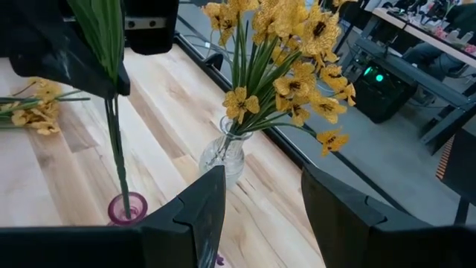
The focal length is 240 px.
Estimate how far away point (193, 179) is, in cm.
42.8
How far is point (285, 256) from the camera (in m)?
0.38
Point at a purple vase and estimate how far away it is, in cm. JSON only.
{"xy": [116, 211], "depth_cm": 24.7}
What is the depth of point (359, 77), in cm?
274.1
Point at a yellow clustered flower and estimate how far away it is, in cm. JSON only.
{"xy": [37, 117], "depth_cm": 40.8}
